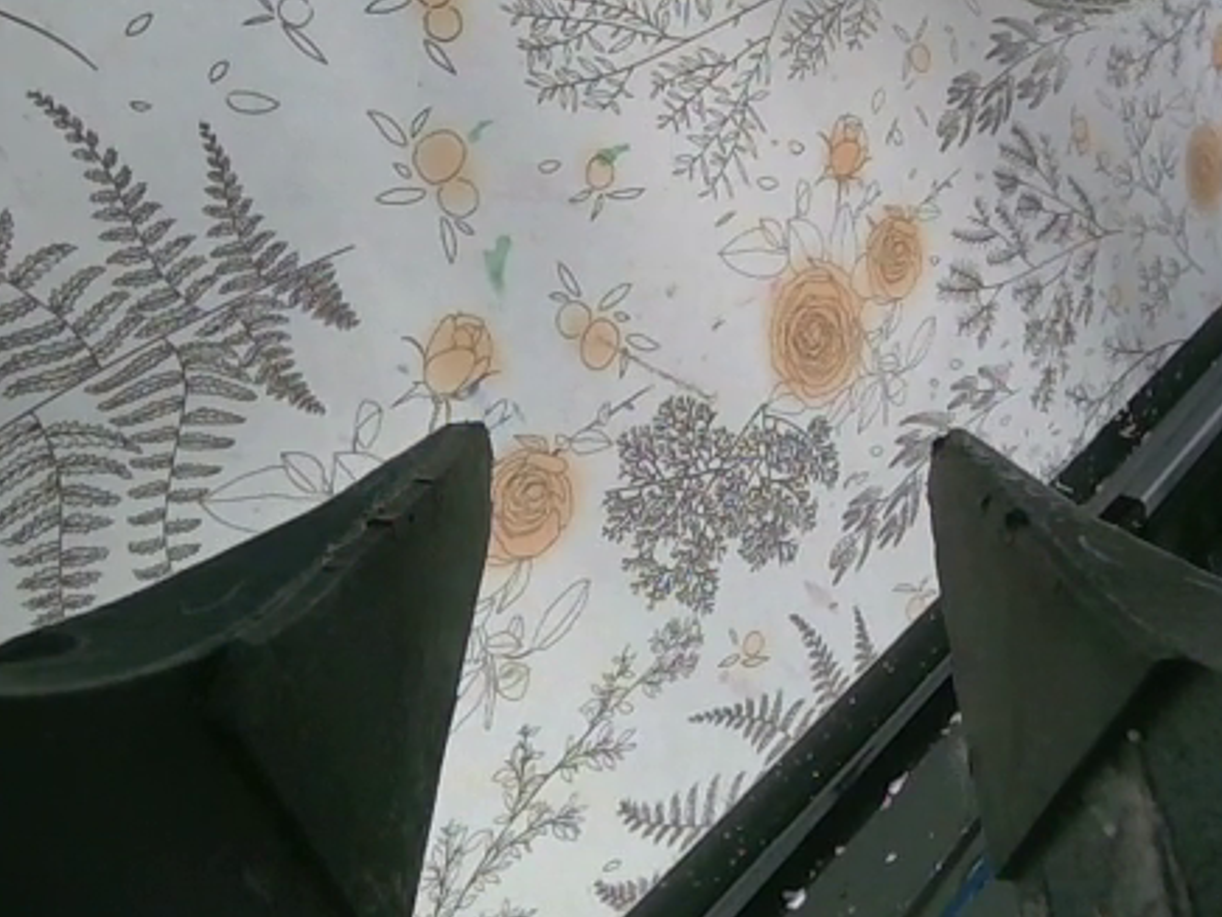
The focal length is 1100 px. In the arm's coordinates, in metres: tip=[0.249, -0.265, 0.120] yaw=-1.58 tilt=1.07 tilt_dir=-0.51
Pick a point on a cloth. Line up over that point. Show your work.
Cloth: at (368, 35)
Where the gripper would land: (362, 401)
Gap right in the image ≈ -0.002 m
Gap up in the image ≈ 0.077 m
Image right, in the arm's axes = (cos(yaw), sin(yaw)) = (cos(-1.58), sin(-1.58)) = (-0.009, -1.000)
Image up, in the arm's axes = (-sin(yaw), cos(yaw)) = (1.000, -0.009)
Move = gap right · image right + gap up · image up = -0.002 · (-0.009, -1.000) + 0.077 · (1.000, -0.009) = (0.077, 0.001) m
Target = tip + move = (0.249, -0.265) + (0.077, 0.001) = (0.326, -0.264) m
Distance to move = √(0.077² + 0.001²) = 0.077 m
Lined up already (within 0.02 m)? 0.077 ≥ 0.02, so no
